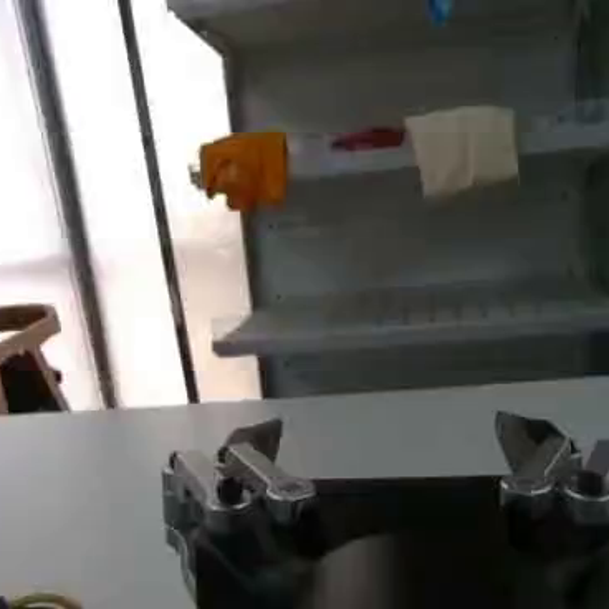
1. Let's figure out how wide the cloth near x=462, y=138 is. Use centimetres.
Approx. 19.4 centimetres.
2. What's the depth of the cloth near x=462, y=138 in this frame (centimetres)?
Approx. 106.8 centimetres.
